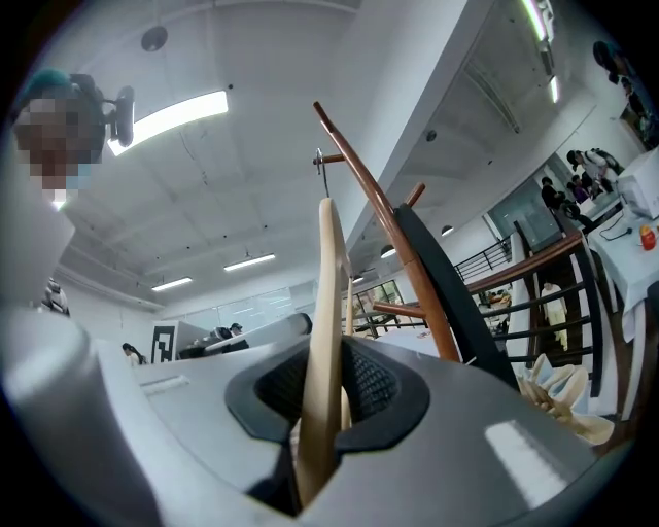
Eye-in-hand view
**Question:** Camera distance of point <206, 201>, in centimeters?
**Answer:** About 233.9 cm

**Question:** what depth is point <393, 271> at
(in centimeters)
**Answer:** About 687.2 cm

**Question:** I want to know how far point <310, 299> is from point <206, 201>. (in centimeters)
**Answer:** About 360.9 cm

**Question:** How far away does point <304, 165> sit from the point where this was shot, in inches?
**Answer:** About 97.1 in

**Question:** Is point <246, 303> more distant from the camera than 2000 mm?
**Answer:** Yep

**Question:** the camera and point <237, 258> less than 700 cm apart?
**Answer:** Yep

